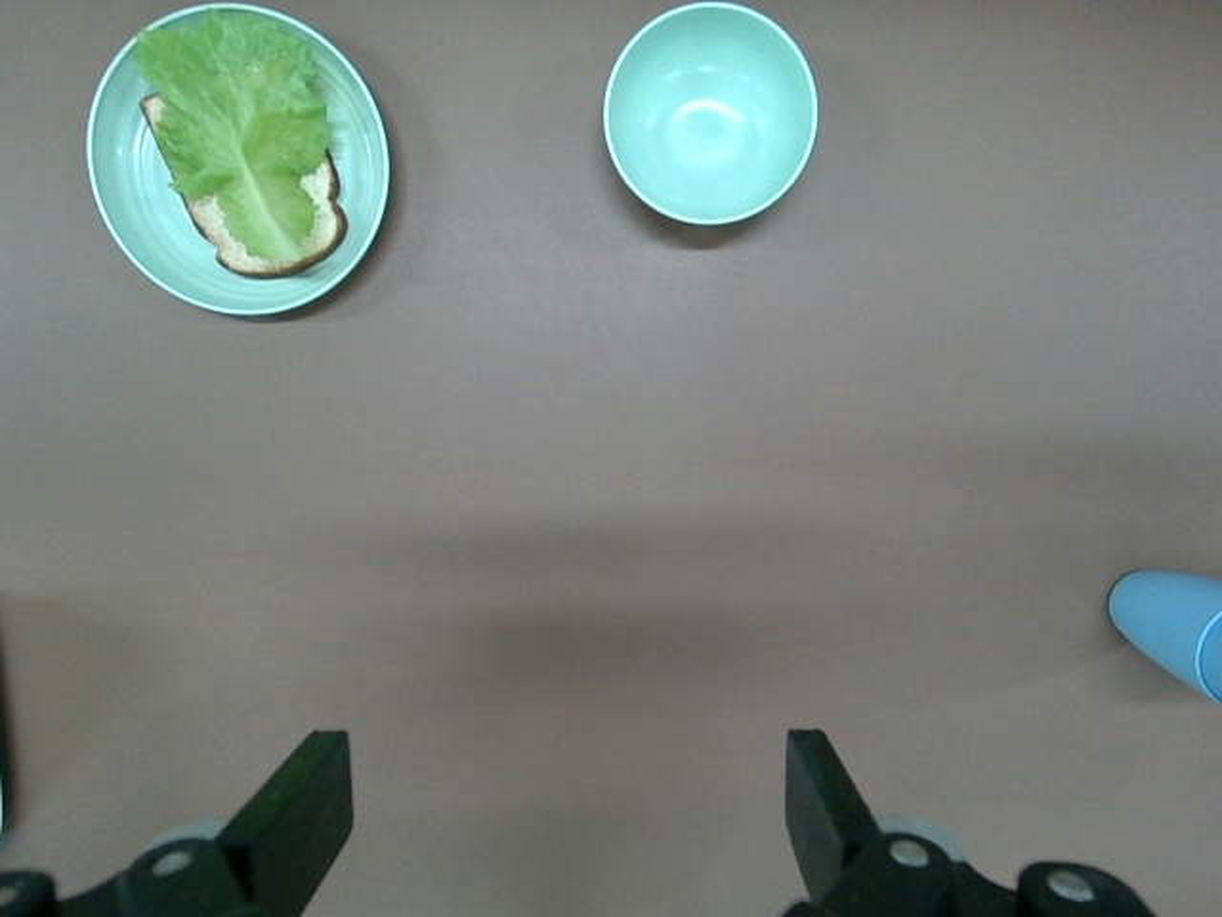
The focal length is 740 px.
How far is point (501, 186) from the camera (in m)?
0.52
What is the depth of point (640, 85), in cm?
49.0
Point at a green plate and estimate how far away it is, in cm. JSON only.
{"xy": [146, 218], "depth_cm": 51.1}
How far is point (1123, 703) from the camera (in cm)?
57.9
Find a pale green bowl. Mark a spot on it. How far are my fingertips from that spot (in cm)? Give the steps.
Where the fingertips would meet: at (570, 746), depth ≈ 16.4 cm
Pale green bowl: at (711, 106), depth ≈ 50.6 cm
Ahead = object depth - fingertip depth = 50.6 - 16.4 = 34.2 cm
Right of the fingertips ≈ 7.5 cm
Down from the fingertips ≈ -31.0 cm
Total distance = √(ahead² + right² + down²) = √(34.2² + 7.5² + (-31.0)²) = 46.8 cm
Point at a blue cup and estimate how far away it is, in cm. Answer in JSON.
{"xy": [1165, 610], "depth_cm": 50.3}
